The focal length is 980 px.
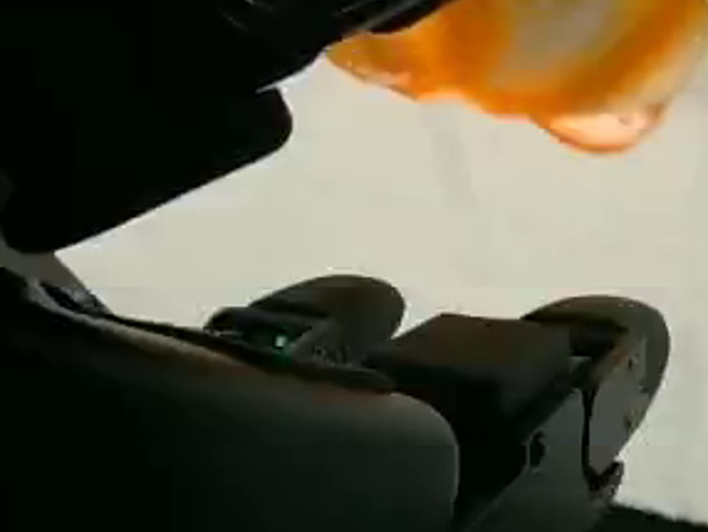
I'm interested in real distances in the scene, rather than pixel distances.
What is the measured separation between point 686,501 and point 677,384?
130mm

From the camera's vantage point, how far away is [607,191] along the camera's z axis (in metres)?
0.30

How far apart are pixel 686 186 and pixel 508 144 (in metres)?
0.06

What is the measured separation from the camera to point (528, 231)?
33.8 cm

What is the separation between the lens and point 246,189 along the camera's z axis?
0.38 meters

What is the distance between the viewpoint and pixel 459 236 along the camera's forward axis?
1.167 ft

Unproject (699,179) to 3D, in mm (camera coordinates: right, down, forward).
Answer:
(104, -26, 282)

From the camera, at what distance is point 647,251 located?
323mm

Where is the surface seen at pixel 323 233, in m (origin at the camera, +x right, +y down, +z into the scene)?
(-0.012, -0.013, 0.390)

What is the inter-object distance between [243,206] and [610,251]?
14.9 cm

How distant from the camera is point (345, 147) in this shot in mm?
334

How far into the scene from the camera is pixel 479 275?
1.228 feet

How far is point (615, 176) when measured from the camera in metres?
0.30

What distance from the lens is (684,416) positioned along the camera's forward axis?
41.3cm

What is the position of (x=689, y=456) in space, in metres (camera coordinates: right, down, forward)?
(0.157, 0.090, 0.445)

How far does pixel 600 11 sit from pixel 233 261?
267 millimetres
